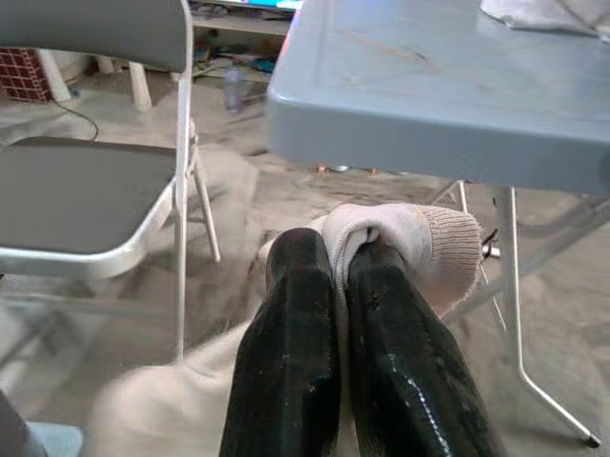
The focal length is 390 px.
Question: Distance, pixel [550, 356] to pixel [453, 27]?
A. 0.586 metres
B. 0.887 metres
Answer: B

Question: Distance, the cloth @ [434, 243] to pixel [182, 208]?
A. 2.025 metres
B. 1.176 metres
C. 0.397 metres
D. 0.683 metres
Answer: D

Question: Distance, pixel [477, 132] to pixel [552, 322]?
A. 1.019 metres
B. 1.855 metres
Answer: A

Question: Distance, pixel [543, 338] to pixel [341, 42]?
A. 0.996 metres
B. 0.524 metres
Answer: A

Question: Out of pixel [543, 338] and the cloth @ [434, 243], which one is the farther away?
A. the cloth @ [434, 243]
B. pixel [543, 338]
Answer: B

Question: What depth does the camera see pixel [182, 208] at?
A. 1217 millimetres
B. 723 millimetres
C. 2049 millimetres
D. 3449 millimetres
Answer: B

